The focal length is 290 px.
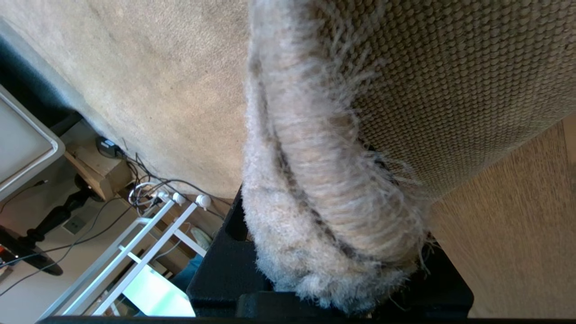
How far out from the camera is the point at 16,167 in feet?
3.33

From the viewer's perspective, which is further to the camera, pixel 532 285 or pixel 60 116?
pixel 60 116

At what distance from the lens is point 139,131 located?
2.856ft

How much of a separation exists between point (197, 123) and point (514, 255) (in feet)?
2.03

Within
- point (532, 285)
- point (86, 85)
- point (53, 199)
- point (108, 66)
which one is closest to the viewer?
point (532, 285)

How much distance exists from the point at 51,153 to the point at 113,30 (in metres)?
0.82

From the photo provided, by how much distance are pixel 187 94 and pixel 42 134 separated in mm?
885

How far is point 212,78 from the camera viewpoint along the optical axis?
1.612 ft

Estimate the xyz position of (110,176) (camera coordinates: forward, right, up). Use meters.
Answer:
(1.248, -0.767, -0.033)

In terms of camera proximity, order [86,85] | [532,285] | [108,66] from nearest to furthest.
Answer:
[532,285], [108,66], [86,85]

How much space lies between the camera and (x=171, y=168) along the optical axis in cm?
98.3

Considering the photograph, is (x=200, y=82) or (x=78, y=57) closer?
(x=200, y=82)

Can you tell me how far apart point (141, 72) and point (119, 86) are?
15.3 centimetres

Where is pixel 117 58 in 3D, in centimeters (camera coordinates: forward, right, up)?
(61.4, -36.4, 23.6)

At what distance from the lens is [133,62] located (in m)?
0.59

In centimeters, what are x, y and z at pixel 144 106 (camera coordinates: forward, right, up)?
(72.1, -35.7, 15.5)

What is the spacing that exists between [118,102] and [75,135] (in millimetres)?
598

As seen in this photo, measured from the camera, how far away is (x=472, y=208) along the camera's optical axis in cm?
39.9

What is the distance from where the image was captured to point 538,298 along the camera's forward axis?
46.5 centimetres

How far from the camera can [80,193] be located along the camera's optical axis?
4.858ft

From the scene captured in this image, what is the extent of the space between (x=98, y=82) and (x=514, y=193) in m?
0.93

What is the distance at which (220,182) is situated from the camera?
83.6cm

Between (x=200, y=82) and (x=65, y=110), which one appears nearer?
(x=200, y=82)
